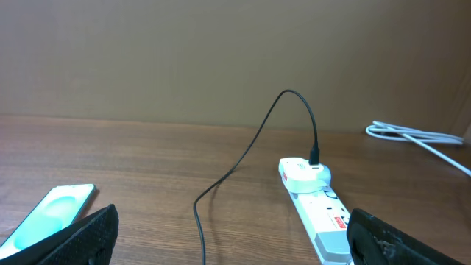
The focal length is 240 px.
### How far does the hand need to go straight ahead to be even with the phone? Use a full sentence.
The forward distance from the fingertips along the gripper's axis to the phone is 0.182 m.

### Relative to my fingertips, how far to the side is the phone? Use a full sentence.
The TCP must translate sideways to align with the phone, by 0.253 m to the left.

